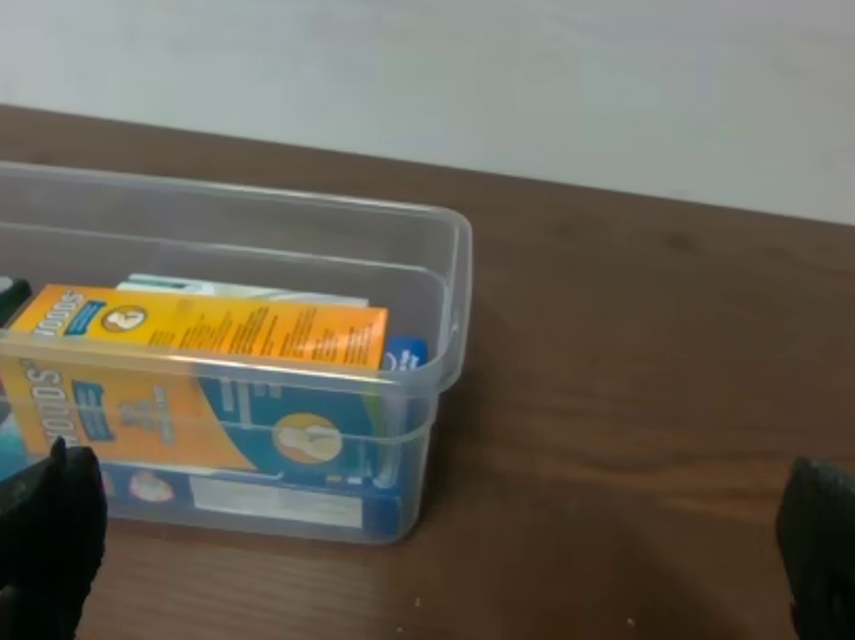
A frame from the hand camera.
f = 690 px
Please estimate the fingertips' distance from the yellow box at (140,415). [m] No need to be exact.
Approx. 0.19 meters.
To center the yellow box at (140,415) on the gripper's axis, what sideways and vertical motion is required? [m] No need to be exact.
Left by 0.11 meters; down by 0.08 meters.
